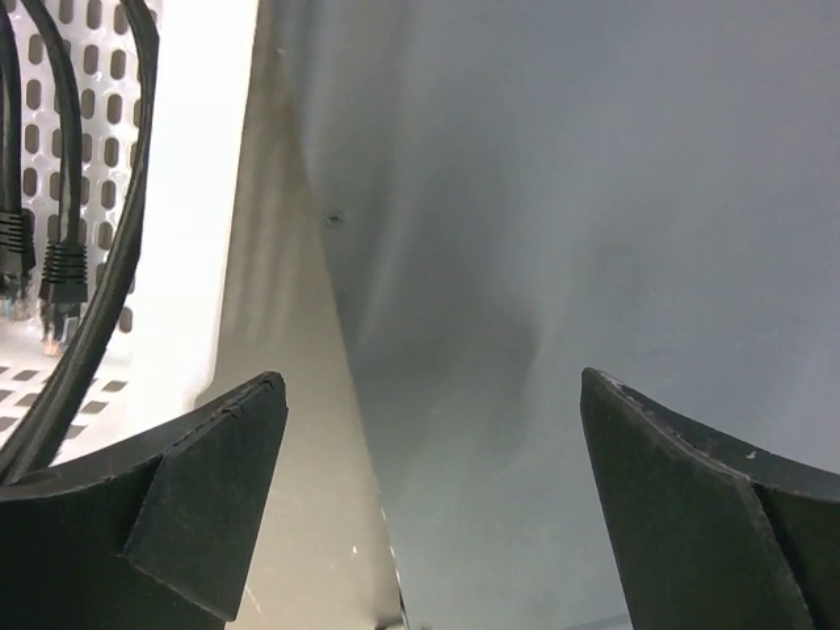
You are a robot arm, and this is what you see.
I'm aiming for the plug at (62, 294): left or right from here?
=> It's left for the plug at (62, 294).
What is the projected distance from the fingertips to the plug at (62, 294) along the approach direction?
=> Close to 38 mm.
